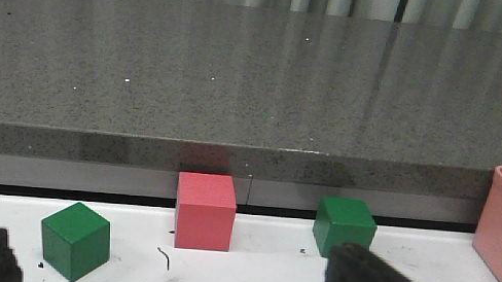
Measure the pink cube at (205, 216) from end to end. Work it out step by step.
Physical size: about 8.0 cm
Edges: (203, 248), (208, 174)
Apparent size = sqrt((208 - 203)^2 + (248 - 174)^2) = 74 px
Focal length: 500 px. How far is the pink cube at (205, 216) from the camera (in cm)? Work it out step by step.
Depth = focal length * physical size / apparent size = 500 * 8.0 / 74 = 54.1 cm
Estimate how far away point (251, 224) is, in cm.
58.9
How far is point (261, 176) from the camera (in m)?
0.58
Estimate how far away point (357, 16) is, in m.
1.15
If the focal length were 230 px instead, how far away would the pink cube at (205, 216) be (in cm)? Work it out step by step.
Depth = focal length * physical size / apparent size = 230 * 8.0 / 74 = 24.9 cm
